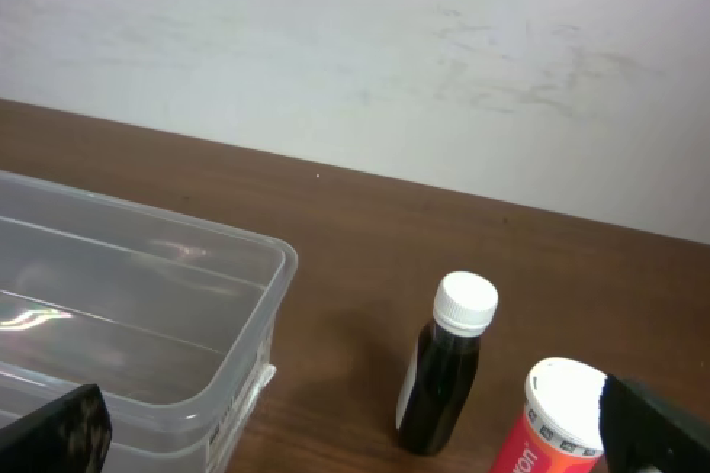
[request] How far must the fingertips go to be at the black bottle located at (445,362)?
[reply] 162mm.
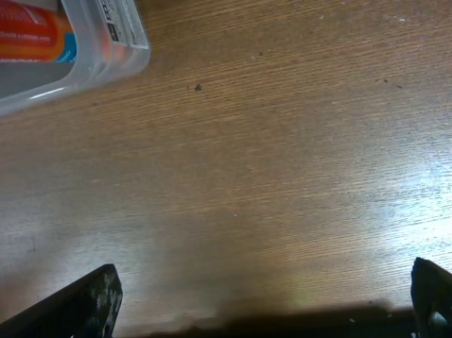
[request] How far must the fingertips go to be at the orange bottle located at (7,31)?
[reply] 145mm.
